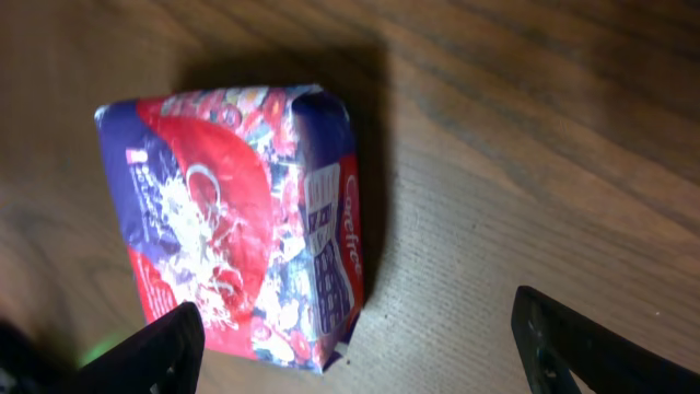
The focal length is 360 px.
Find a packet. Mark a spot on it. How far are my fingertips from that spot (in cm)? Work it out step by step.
Where the fingertips would meet: pixel (345, 325), depth ≈ 9.5 cm
Packet: pixel (232, 162), depth ≈ 14.2 cm
Forward = object depth - fingertip depth = 14.2 - 9.5 = 4.7 cm
Right of the fingertips ≈ -4.5 cm
Down from the fingertips ≈ -4.8 cm
Distance = √(forward² + right² + down²) = √(4.7² + (-4.5)² + (-4.8)²) = 8.1 cm
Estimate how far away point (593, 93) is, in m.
0.137
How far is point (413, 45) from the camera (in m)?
0.156
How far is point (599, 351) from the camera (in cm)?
6.2
